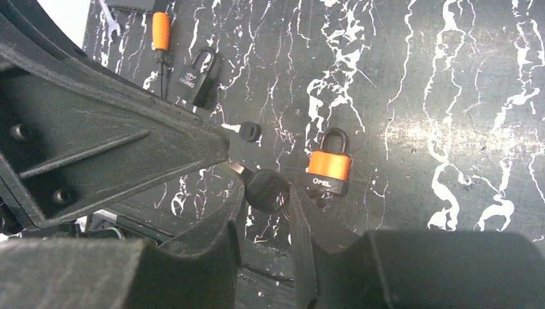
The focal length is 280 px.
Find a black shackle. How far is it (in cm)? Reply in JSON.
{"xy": [207, 49], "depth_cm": 41.4}
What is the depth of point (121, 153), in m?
0.12
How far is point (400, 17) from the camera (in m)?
0.30
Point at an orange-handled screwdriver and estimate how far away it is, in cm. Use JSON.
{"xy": [161, 24], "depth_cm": 45.6}
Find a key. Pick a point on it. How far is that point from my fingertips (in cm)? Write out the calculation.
Where the fingertips would meet: at (258, 190), depth ≈ 14.9 cm
Key: at (265, 183), depth ≈ 14.8 cm
Forward = object depth - fingertip depth = 14.8 - 14.9 = -0.1 cm
Right of the fingertips ≈ 0.4 cm
Down from the fingertips ≈ -0.4 cm
Straight-line distance = √(forward² + right² + down²) = √((-0.1)² + 0.4² + (-0.4)²) = 0.6 cm
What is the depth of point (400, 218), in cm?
28.2
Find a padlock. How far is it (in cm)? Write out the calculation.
Pixel: (326, 176)
Edge pixels: (323, 191), (341, 129)
Apparent size = √((341 - 323)² + (191 - 129)²) = 65 px
Actual size ≈ 7.1 cm
Depth = focal length · actual size / apparent size = 280 · 7.1 / 65 = 30.6 cm
